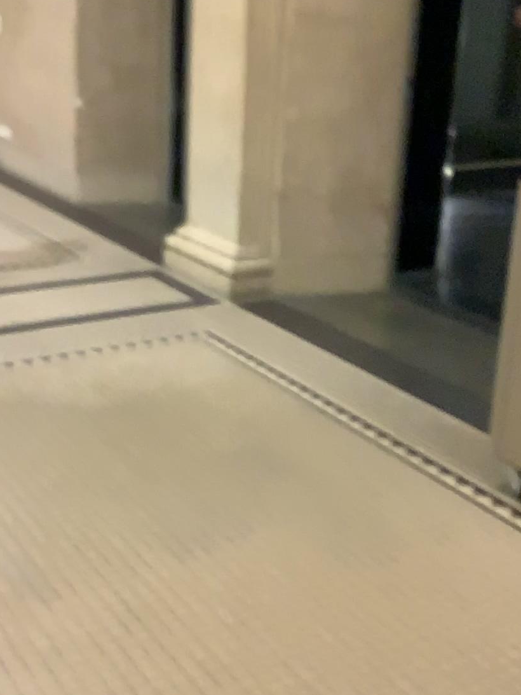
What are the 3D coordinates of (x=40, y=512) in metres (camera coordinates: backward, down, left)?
(-3.04, 0.48, 0.65)

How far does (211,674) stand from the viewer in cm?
239

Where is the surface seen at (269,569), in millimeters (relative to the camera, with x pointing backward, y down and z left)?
(-2814, 596, -22)

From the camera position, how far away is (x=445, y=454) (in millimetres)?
3551

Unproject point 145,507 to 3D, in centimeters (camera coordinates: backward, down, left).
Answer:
(-311, 48, 35)

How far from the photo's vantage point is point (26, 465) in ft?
10.9

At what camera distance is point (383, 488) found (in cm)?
331

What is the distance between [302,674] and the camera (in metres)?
2.41

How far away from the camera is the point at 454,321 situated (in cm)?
502

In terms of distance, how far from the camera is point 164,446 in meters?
3.53

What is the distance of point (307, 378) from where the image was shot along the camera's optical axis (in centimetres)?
417

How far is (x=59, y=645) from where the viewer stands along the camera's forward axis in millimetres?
2462
